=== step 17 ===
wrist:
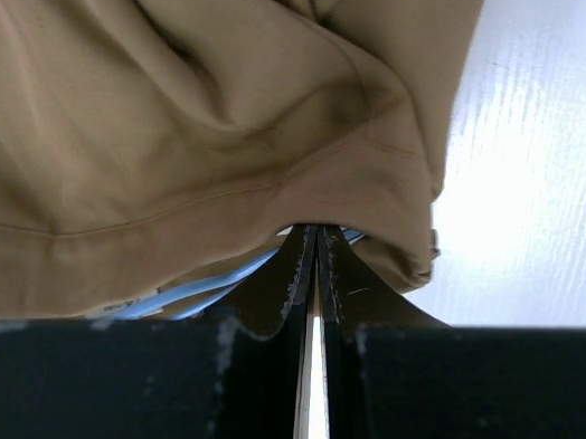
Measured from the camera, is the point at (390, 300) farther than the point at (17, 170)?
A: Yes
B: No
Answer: B: No
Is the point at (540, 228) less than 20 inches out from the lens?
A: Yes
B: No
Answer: A: Yes
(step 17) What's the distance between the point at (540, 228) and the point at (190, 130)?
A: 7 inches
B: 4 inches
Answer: A: 7 inches
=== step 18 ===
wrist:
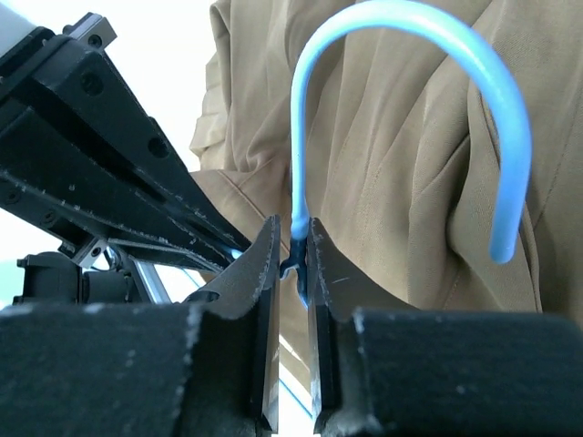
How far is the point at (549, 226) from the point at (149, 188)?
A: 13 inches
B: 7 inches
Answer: B: 7 inches
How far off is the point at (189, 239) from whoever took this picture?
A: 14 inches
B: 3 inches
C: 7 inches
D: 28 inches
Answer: C: 7 inches
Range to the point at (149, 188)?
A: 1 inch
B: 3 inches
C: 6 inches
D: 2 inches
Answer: C: 6 inches
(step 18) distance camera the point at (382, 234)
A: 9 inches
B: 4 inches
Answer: A: 9 inches
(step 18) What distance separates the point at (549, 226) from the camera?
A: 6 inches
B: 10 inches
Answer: A: 6 inches
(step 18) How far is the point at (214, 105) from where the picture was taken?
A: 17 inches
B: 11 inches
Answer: A: 17 inches
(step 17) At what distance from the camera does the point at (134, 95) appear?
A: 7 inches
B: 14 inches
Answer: A: 7 inches
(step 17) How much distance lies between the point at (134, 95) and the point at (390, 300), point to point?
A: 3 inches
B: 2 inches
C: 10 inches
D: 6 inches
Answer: D: 6 inches
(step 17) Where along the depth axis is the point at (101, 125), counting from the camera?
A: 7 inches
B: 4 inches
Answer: A: 7 inches
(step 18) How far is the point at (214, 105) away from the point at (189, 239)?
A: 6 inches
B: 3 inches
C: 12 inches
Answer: C: 12 inches
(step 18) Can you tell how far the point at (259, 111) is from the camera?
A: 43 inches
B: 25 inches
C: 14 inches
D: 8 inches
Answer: C: 14 inches
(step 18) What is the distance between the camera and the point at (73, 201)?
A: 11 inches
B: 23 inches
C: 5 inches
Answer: C: 5 inches
